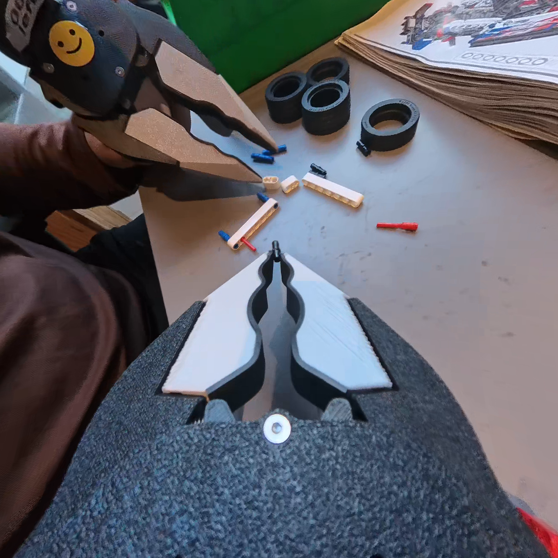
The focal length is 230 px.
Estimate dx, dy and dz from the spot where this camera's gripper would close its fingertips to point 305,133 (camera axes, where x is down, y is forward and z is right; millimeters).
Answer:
(-127, 74, 26)

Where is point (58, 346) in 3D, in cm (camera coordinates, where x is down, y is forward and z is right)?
(5.8, 20.3, -19.1)

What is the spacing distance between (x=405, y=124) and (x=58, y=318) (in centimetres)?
34.7

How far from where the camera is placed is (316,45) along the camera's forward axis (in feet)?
0.89

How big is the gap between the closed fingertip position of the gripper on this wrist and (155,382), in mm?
103

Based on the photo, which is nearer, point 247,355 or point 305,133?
point 247,355

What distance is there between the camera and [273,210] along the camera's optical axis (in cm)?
20.1

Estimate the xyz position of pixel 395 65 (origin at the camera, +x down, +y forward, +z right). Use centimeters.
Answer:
(-19.6, 21.5, 10.7)

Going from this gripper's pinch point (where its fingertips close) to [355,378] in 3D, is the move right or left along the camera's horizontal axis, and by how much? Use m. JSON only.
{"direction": "right", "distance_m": 0.022}

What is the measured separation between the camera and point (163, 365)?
70 millimetres

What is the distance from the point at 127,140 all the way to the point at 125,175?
4.64 inches

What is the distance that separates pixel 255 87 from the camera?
0.920ft

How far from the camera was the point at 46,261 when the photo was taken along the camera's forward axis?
0.800ft

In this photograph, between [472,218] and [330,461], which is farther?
[472,218]

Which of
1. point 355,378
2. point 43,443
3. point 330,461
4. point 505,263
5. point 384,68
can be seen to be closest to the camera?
point 330,461

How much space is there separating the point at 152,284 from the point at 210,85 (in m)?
0.27

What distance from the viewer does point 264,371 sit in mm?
79

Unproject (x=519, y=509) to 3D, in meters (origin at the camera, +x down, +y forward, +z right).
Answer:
(0.098, 0.099, 0.102)

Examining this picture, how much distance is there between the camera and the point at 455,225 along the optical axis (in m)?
0.15

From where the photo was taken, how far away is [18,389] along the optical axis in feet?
0.56

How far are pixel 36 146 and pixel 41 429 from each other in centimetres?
27.2

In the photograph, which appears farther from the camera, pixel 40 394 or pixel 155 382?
pixel 40 394

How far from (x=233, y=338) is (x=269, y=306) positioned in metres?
0.09

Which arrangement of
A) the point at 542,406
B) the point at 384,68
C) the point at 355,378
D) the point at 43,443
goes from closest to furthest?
the point at 355,378, the point at 542,406, the point at 43,443, the point at 384,68

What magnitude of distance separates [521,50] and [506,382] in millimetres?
216

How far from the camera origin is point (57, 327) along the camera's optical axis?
0.21 m

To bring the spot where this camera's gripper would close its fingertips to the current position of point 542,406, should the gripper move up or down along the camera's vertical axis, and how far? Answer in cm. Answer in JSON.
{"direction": "down", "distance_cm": 7.5}
